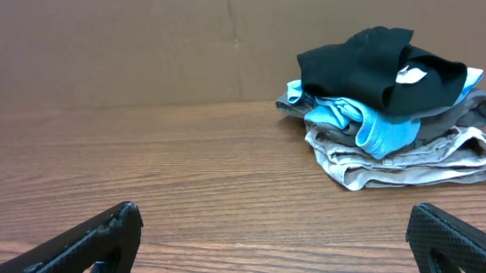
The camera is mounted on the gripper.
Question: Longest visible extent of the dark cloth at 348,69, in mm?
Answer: About 209 mm.

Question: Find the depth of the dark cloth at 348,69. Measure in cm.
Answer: About 38.1 cm.

